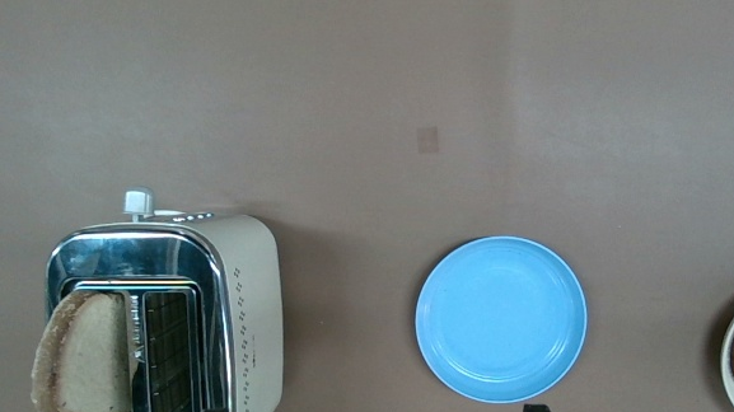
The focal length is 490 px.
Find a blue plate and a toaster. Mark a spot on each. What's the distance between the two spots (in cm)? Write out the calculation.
Blue plate: at (501, 313), depth ≈ 58.5 cm
Toaster: at (196, 275), depth ≈ 40.4 cm
Difference in the image plane ≈ 29.1 cm
Depth difference = 58.5 − 40.4 = 18.1 cm
Distance = √(difference in the image plane² + depth difference²) = √(29.1² + 18.1²) = 34.3 cm
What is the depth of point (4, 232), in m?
0.583
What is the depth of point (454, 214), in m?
0.581
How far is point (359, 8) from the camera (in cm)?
55.8
